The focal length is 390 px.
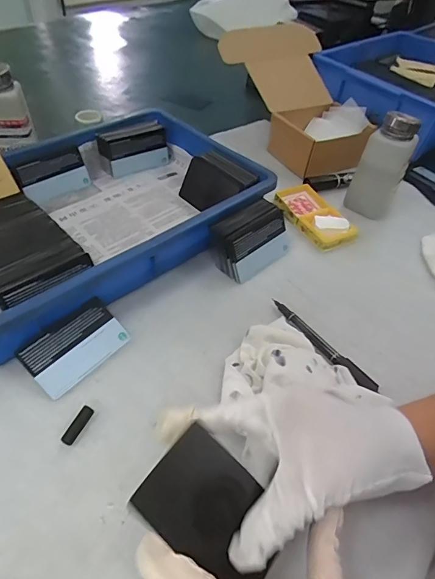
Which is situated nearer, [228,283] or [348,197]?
[228,283]

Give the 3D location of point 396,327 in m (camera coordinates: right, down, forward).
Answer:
(0.186, 0.040, 0.406)

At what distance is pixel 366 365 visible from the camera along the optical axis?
14.53 inches

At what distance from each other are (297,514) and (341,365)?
0.17 m

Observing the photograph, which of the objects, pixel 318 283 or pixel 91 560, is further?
pixel 318 283

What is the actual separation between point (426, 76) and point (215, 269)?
0.66 metres

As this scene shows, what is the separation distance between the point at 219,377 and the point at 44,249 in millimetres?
206

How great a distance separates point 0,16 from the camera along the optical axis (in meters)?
1.15

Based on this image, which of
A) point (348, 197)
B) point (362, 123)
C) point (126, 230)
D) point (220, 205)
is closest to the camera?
point (220, 205)

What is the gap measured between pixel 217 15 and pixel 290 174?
22.13 inches

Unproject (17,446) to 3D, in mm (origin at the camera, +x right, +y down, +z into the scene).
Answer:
(-152, 119, 296)

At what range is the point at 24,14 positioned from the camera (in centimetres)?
118.5

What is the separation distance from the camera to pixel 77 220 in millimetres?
472

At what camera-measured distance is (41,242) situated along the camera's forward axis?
1.235 ft

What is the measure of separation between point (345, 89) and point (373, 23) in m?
0.40

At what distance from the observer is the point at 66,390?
12.90 inches

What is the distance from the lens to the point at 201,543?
0.646 ft

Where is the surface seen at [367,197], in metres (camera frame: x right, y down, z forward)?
(0.199, -0.122, 0.518)

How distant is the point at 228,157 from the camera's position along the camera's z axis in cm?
48.7

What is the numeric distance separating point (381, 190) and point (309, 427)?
1.269 feet

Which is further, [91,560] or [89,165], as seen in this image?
[89,165]

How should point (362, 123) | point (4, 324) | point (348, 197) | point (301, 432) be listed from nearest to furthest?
1. point (301, 432)
2. point (4, 324)
3. point (348, 197)
4. point (362, 123)

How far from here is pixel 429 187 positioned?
0.59 meters
